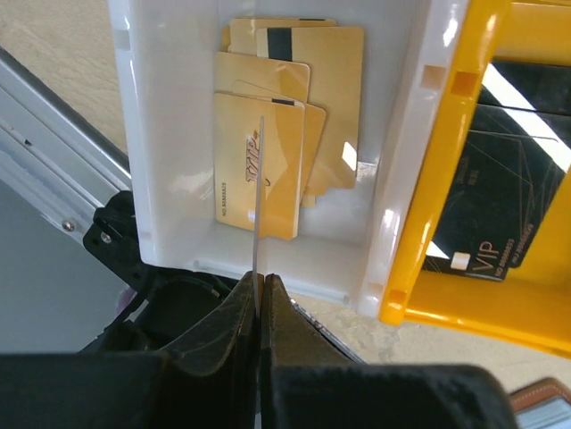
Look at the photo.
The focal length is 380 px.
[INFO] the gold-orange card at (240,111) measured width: 53 mm
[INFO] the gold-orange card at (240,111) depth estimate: 214 mm
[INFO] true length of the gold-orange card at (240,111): 81 mm
